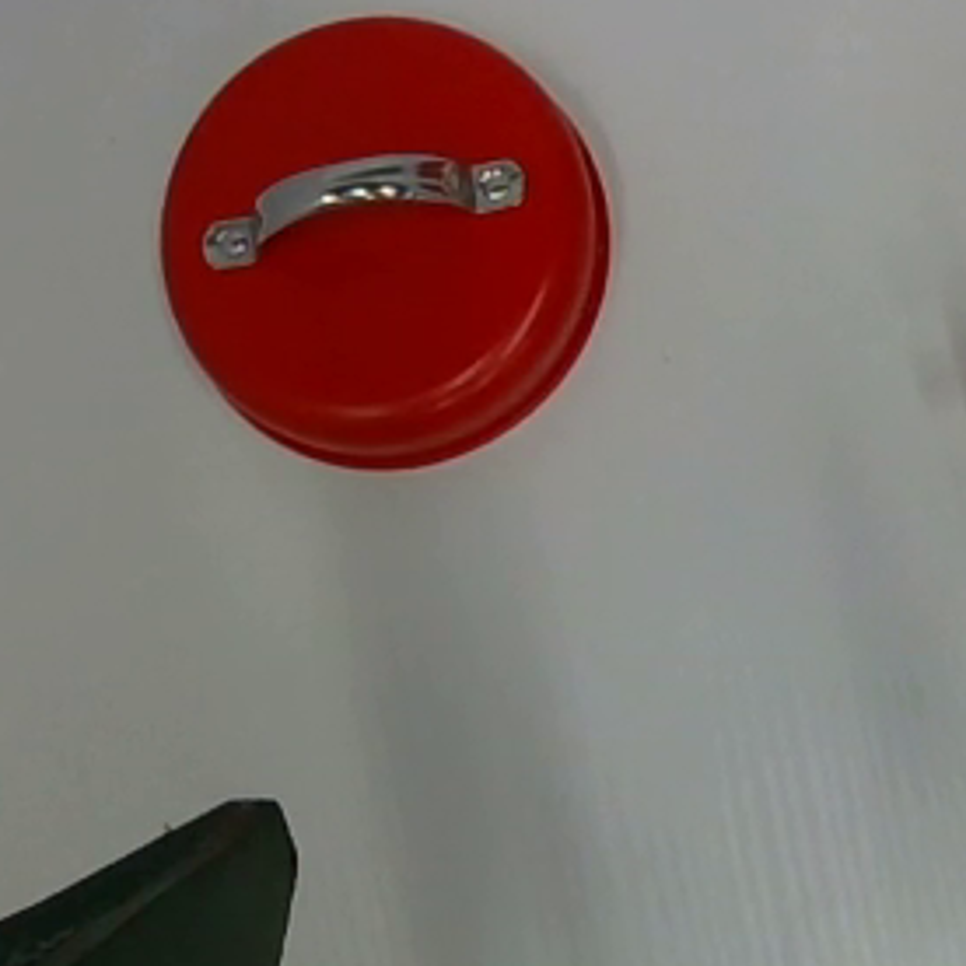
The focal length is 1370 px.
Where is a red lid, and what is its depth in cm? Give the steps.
Pixel: (386, 215)
Edge pixels: (229, 87), (540, 399)
Size in pixels = √((540 − 229)² + (399 − 87)²) = 441 px
Physical size ≈ 10.8 cm
Distance from the camera = focal length × physical size / size in pixels = 1370 × 10.8 / 441 = 33.6 cm
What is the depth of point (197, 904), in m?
0.121
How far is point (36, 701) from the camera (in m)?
0.343
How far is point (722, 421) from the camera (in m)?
0.332
